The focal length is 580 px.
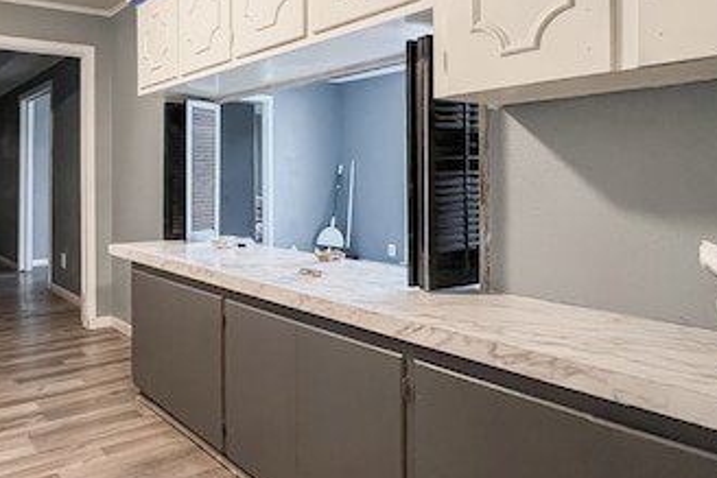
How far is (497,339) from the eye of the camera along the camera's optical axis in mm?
1348

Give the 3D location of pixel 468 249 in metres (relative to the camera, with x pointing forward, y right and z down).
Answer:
(1.85, 0.30, 0.02)

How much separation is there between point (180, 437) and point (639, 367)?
1.92 metres

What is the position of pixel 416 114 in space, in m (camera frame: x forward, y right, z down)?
(1.72, 0.15, -0.37)

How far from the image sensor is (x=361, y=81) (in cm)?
586

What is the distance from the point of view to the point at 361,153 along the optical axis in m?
5.99

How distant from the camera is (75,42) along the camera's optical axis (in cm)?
378

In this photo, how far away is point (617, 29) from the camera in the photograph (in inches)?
51.1

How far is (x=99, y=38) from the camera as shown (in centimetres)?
391

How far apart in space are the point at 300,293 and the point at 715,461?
3.28ft

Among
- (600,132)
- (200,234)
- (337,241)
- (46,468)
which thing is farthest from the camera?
(337,241)

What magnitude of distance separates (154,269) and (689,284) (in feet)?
6.39

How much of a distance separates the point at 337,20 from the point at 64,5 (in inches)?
115

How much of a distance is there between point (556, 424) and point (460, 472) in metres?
0.29

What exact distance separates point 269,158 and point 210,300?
1.75 metres

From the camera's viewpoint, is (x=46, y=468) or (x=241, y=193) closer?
(x=46, y=468)

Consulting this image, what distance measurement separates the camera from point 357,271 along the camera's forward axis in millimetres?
2173

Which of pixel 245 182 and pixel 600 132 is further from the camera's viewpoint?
pixel 245 182

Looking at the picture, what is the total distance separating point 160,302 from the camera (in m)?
2.49

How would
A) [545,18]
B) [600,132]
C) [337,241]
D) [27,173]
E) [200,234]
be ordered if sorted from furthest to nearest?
1. [27,173]
2. [337,241]
3. [200,234]
4. [600,132]
5. [545,18]

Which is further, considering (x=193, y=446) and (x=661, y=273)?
(x=193, y=446)

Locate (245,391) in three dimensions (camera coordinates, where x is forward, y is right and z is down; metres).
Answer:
(2.08, -0.42, 0.54)

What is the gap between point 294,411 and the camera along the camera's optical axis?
6.22ft
